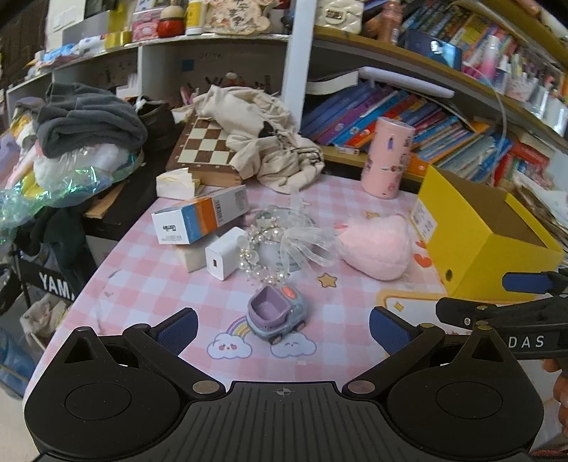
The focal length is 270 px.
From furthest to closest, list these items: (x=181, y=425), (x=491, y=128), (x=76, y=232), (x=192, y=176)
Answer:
(x=491, y=128), (x=192, y=176), (x=76, y=232), (x=181, y=425)

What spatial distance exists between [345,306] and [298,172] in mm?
317

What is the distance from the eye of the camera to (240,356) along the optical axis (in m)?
0.234

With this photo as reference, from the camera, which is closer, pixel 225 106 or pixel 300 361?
pixel 300 361

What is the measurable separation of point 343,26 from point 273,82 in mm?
305

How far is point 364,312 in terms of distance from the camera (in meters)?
0.294

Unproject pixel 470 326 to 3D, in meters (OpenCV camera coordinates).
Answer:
(0.118, 0.051, 0.133)

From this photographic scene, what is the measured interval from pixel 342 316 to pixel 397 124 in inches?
15.16

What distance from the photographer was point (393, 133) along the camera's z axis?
449 mm

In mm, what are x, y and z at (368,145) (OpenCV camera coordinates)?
(209, -250, 609)

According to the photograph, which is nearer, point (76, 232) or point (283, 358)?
point (283, 358)

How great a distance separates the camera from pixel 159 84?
1.997ft

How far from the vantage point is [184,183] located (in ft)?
1.370

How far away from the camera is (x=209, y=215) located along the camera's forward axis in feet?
1.012

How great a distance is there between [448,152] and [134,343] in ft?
2.499

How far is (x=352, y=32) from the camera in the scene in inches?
15.91

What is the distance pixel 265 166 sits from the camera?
47.4 cm
